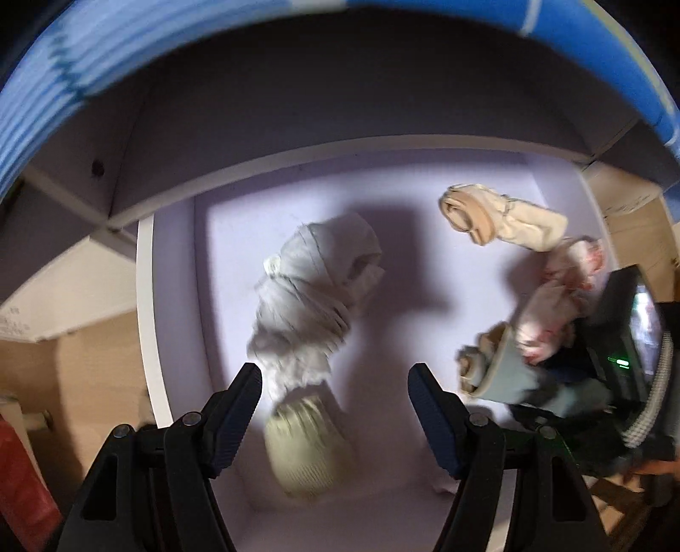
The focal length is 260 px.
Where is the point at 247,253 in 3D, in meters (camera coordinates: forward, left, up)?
(0.261, 0.091, 0.044)

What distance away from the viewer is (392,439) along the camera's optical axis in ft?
0.763

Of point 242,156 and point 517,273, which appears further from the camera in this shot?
point 517,273

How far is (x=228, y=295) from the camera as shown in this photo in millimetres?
254

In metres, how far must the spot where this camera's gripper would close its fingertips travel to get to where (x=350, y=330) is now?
0.119

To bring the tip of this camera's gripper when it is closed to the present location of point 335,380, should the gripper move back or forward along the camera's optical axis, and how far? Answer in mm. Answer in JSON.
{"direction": "forward", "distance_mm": 112}

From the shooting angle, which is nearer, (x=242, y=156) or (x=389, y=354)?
(x=242, y=156)

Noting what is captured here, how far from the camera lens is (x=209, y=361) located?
24.3 centimetres

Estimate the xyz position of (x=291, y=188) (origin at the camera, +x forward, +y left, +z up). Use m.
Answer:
(0.273, 0.048, 0.119)

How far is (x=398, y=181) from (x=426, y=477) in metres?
0.335

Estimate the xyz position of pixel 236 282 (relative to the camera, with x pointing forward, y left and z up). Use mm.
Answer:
(256, 101, 13)

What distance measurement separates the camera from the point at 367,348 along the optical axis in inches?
9.72

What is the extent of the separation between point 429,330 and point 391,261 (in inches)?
3.10

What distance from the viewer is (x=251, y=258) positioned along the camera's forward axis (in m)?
0.260

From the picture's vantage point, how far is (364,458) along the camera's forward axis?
0.230m

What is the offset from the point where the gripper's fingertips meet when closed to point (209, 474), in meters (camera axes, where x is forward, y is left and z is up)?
(-0.073, 0.037, -0.019)

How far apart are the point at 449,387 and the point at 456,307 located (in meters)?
0.084

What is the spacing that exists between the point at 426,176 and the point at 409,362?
0.694 feet

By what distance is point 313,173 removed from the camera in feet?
0.904

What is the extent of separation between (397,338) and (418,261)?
3.22 inches

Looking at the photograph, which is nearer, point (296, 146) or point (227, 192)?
point (296, 146)

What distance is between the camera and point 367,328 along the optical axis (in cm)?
24.9

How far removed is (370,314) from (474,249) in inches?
5.49

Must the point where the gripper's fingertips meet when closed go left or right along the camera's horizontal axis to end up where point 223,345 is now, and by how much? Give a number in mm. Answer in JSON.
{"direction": "left", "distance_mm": 113}

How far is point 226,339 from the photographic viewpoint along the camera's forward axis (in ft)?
0.810
